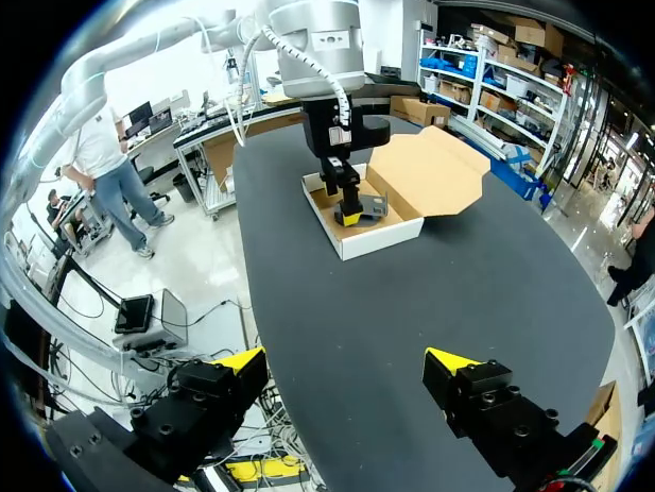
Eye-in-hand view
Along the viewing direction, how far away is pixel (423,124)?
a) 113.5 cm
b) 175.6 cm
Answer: b
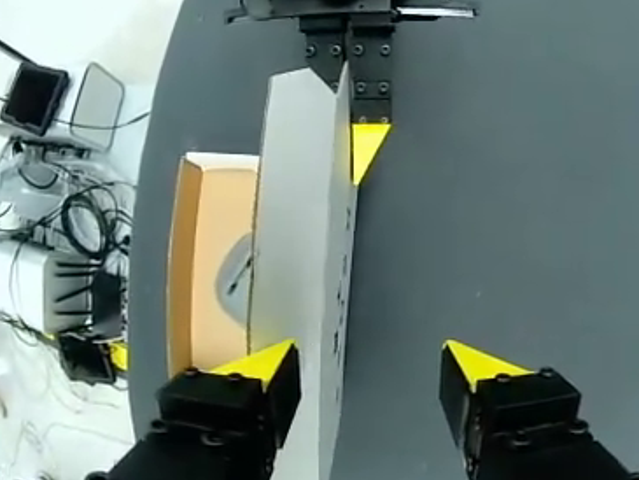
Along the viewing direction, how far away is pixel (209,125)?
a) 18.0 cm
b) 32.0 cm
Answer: b
